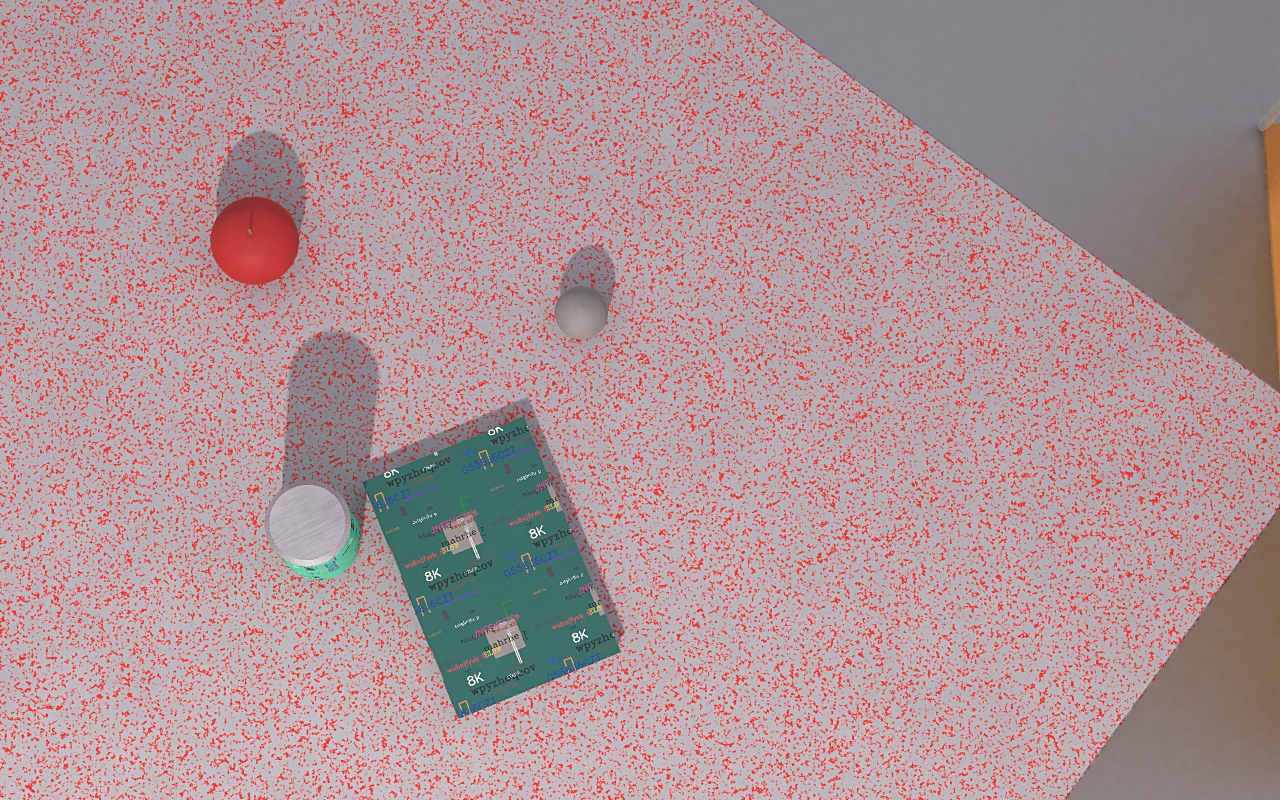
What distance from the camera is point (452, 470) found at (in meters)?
2.767

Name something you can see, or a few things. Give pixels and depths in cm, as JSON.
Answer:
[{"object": "can", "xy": [313, 530], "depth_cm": 265.2}, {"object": "book", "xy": [491, 567], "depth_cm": 275.6}]

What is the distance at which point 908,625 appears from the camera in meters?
2.769

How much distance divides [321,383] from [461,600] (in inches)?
8.28

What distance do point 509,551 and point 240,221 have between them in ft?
1.103

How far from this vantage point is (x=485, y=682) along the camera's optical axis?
2.742 meters

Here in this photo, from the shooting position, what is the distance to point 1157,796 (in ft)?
12.092

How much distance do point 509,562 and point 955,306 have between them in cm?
41.5

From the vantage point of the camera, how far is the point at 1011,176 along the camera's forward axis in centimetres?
378.2

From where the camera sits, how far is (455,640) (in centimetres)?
274.7

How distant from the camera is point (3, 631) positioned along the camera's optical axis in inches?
108.69

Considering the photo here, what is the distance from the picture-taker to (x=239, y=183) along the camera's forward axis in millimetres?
2816

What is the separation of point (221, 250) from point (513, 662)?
399mm

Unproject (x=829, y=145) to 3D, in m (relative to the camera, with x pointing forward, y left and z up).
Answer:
(2.825, -0.154, 0.207)

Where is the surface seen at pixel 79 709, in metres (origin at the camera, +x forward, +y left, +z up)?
(2.752, 0.443, -0.245)
